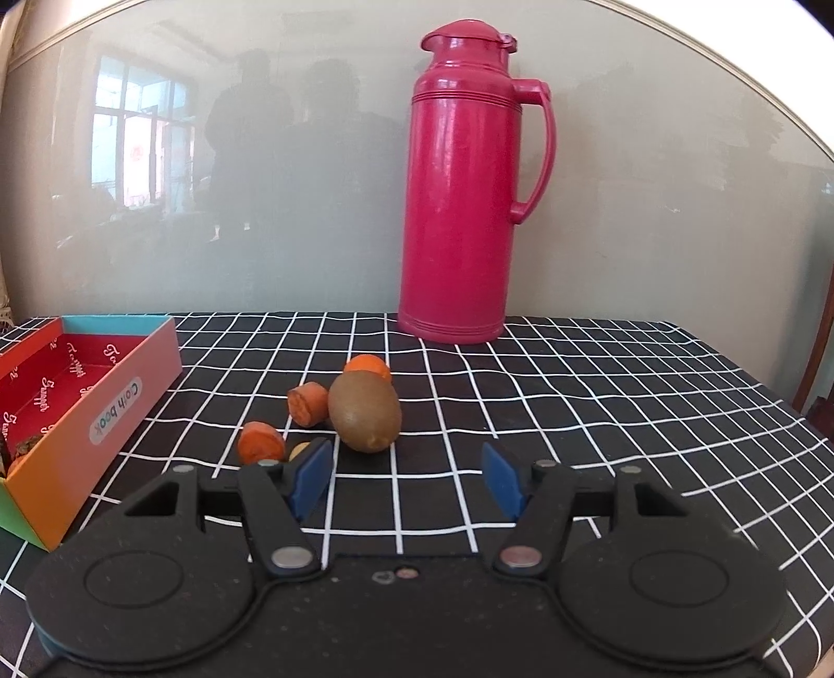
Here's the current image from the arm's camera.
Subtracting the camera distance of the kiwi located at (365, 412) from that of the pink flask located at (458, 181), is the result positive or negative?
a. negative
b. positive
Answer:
b. positive
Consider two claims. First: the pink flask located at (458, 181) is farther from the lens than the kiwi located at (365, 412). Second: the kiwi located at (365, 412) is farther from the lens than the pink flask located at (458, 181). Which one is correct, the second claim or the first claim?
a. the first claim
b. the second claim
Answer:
a. the first claim
